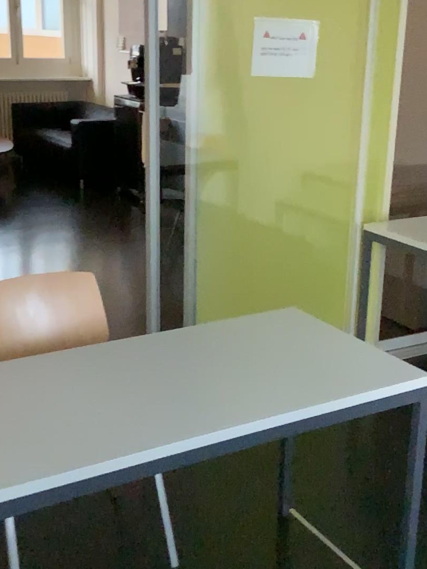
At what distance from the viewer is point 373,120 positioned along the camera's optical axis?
12.1 feet

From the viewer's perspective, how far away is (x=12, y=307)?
2529mm

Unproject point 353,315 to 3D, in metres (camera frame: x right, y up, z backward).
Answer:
(0.66, -0.14, -3.97)

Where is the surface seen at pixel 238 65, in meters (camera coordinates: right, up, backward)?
(0.10, 0.88, -3.36)

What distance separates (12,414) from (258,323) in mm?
859

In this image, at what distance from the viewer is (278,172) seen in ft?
11.8

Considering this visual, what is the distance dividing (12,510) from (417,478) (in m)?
1.14

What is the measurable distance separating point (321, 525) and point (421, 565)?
337 mm

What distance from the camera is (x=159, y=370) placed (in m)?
2.15

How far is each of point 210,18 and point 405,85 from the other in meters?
1.42

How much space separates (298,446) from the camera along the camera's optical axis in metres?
3.31

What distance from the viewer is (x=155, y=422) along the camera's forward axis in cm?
189

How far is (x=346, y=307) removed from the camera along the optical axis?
13.0ft

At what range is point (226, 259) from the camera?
141 inches

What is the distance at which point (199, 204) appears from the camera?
343 cm

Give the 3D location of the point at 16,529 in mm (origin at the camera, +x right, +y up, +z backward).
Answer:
(-617, -768, -2670)
